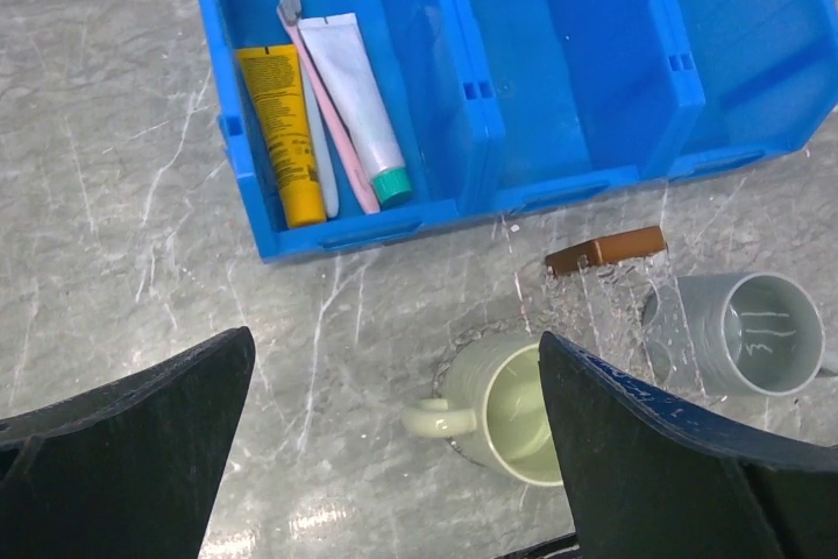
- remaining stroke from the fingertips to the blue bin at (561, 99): 0.329 m.
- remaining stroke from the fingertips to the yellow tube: 0.293 m.
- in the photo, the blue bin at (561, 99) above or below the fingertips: Above.
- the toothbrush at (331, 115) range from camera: 0.390 m.
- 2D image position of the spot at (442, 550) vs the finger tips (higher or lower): Lower.
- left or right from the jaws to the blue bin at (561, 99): Right.
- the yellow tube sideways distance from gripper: 0.109 m left.
